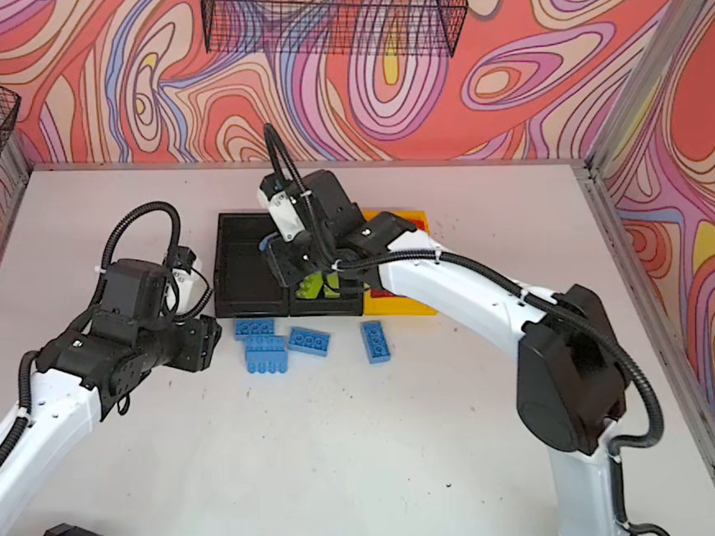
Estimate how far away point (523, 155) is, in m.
1.287
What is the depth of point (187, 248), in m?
0.745
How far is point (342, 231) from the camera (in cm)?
71.8
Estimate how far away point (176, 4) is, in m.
1.018
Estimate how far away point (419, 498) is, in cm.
83.1
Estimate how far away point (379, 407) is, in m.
0.919
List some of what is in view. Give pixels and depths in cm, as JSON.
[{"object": "blue lego brick", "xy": [378, 350], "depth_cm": 95.6}]
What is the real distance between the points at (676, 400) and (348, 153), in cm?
72.5
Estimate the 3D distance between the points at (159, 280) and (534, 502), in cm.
60.2
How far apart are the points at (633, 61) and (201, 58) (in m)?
0.794
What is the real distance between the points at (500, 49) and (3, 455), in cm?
100.2
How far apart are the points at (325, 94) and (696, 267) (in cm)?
70.3
